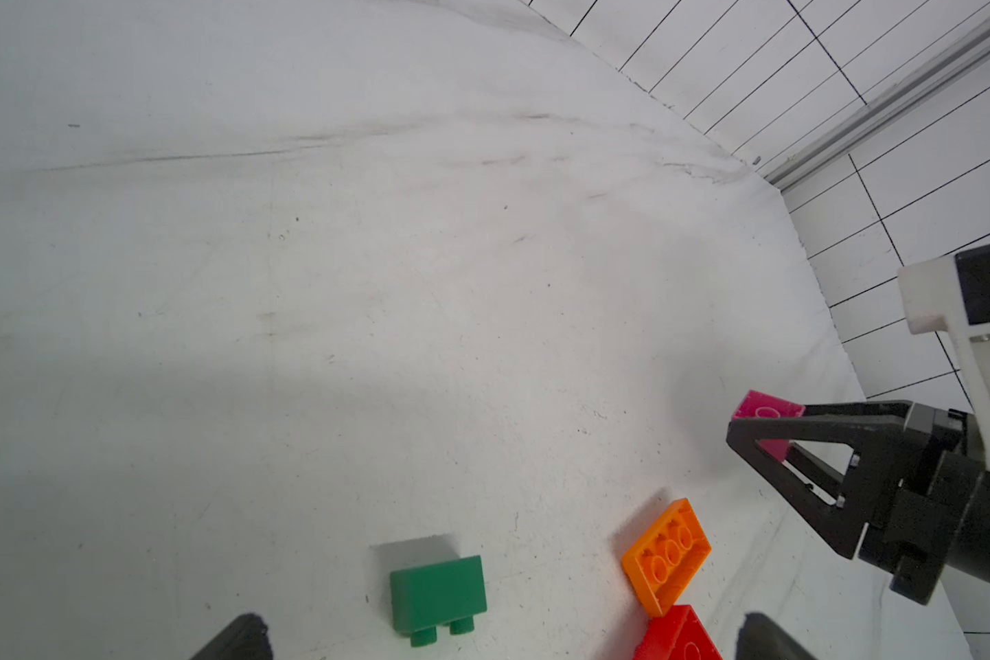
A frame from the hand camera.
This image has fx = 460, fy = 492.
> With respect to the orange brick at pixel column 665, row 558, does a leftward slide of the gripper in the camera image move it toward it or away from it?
Away from it.
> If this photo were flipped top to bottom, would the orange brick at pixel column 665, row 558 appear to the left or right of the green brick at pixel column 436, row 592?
Right.
